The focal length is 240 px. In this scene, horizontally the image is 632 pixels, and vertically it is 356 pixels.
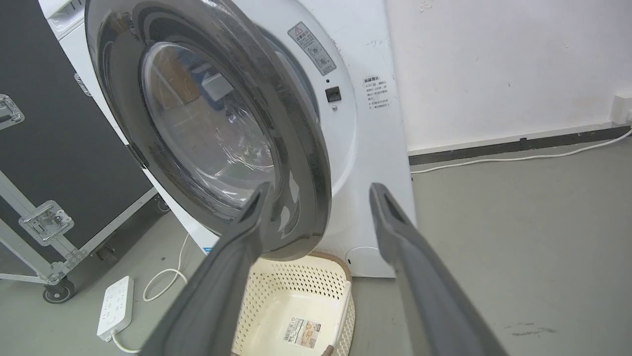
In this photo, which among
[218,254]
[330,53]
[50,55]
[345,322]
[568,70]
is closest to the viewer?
[218,254]

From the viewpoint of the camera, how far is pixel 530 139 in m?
0.802

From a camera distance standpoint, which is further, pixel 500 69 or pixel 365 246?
pixel 500 69

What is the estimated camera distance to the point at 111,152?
3.522ft

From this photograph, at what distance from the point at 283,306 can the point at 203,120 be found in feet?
1.646

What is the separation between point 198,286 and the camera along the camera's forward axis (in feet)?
0.210

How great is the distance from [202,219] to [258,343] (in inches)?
12.84

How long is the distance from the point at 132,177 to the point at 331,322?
1.137 m

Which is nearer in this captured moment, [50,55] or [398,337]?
[398,337]

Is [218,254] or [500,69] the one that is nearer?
[218,254]

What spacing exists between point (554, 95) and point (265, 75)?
3.162 ft

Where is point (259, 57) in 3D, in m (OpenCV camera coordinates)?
(-0.049, -0.106, 0.217)

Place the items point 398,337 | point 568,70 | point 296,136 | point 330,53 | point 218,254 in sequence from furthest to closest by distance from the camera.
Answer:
1. point 568,70
2. point 398,337
3. point 330,53
4. point 296,136
5. point 218,254

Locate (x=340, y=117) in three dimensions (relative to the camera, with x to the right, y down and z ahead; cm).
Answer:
(4.5, -9.7, 40.4)

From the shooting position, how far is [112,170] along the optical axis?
1.065 metres

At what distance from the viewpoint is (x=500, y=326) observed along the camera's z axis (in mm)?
455

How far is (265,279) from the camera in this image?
64.8 centimetres

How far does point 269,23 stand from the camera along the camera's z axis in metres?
0.354

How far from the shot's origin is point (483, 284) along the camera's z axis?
0.531m

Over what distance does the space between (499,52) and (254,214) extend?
3.075ft

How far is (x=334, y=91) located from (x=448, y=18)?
1.938 feet

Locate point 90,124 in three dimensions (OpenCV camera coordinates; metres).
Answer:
(-0.946, -0.215, 0.996)

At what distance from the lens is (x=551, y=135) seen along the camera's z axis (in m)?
0.776
